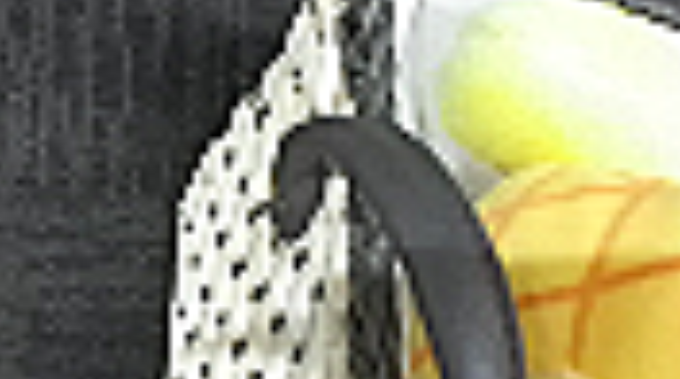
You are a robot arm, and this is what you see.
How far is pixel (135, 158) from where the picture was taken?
332 mm
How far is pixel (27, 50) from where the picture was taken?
317 mm
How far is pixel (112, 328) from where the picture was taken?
313 mm
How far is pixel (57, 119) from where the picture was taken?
318 mm
